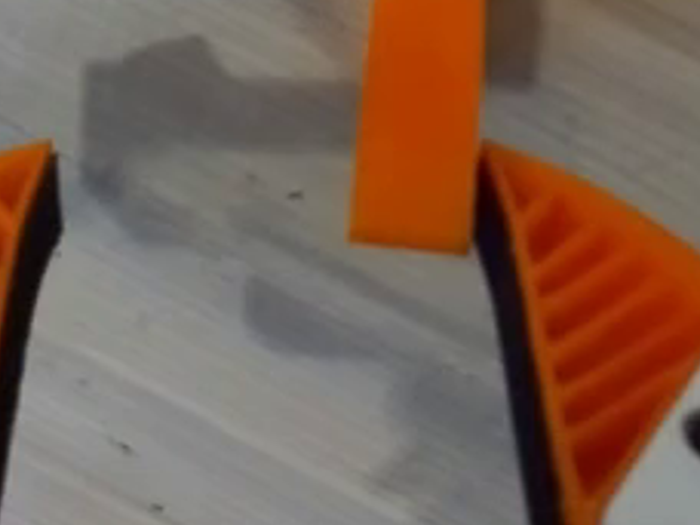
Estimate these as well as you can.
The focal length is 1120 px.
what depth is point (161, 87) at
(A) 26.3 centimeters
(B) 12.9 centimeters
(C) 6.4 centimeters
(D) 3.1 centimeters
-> A
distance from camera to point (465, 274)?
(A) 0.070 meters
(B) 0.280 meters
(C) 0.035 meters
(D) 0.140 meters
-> B
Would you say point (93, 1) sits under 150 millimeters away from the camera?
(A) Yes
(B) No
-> B
